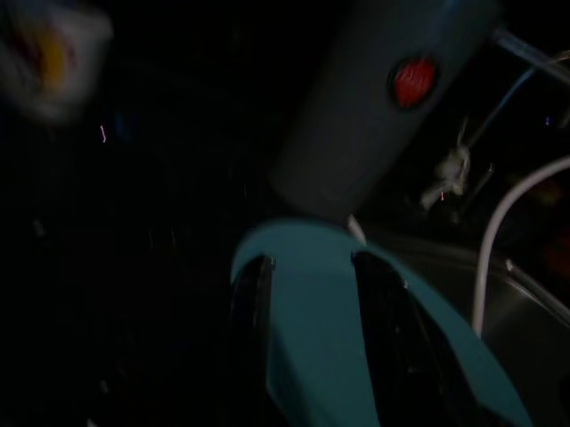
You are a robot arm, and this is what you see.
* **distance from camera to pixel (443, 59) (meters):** 0.297
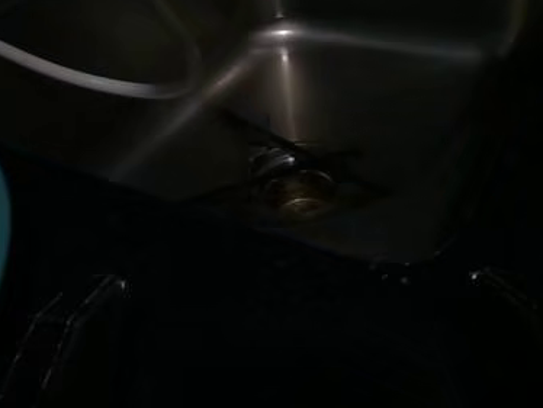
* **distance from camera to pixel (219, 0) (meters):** 0.577
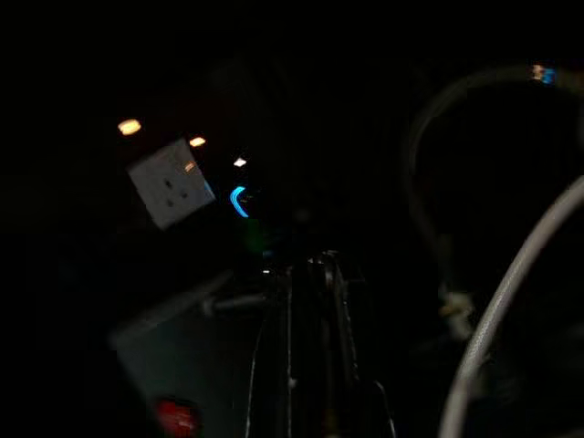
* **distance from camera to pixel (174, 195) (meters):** 0.483
